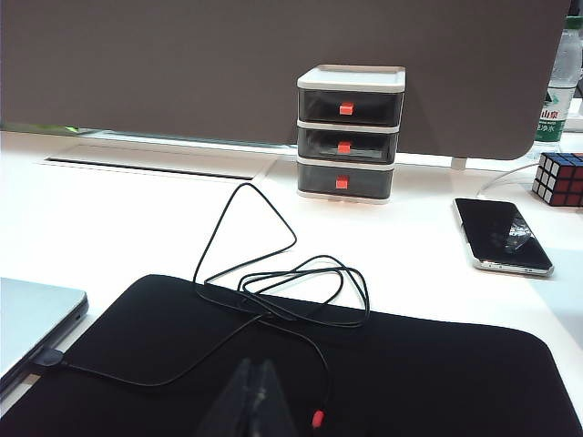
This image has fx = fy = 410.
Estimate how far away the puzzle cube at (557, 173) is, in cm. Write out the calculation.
Real size: about 7.0 cm
Edge pixels: (557, 153), (557, 205)
Size in pixels = 205 - 153 = 52 px
Depth = focal length * real size / size in pixels = 410 * 7.0 / 52 = 55.2 cm
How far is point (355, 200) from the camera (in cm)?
56.8
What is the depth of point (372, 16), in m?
0.61
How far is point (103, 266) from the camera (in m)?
0.43
